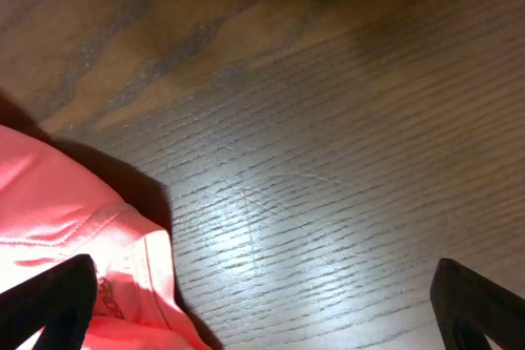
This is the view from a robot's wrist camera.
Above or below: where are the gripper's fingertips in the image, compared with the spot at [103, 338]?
above
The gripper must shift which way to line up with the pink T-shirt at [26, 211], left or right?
left
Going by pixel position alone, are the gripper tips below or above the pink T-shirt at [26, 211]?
below
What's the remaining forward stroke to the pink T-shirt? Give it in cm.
4.3 cm
